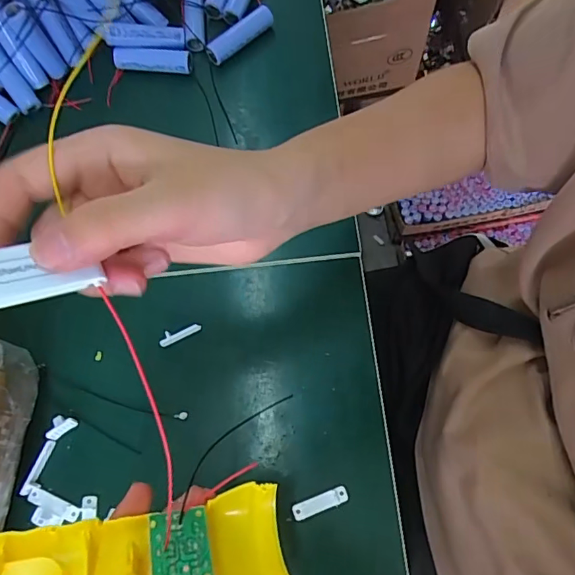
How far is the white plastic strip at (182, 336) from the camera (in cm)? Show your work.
Edges: (159, 345), (200, 325)
Physical size ≈ 3.4 cm
Size in the image = √((200 − 159)² + (345 − 325)²) = 46 px
Focal length ≈ 490 px
Depth = focal length × physical size / size in the image = 490 × 3.4 / 46 = 36.2 cm
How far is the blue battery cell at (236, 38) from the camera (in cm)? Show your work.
Edges: (209, 58), (271, 12)
Physical size ≈ 6.7 cm
Size in the image = √((271 − 209)² + (58 − 12)²) = 77 px
Depth = focal length × physical size / size in the image = 490 × 6.7 / 77 = 42.6 cm
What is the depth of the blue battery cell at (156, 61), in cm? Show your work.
Edges: (113, 58), (190, 62)
Physical size ≈ 6.7 cm
Size in the image = √((190 − 113)² + (62 − 58)²) = 77 px
Depth = focal length × physical size / size in the image = 490 × 6.7 / 77 = 42.6 cm
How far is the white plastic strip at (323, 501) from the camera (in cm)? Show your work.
Edges: (292, 514), (347, 492)
Physical size ≈ 3.9 cm
Size in the image = √((347 − 292)² + (514 − 492)²) = 59 px
Depth = focal length × physical size / size in the image = 490 × 3.9 / 59 = 32.4 cm
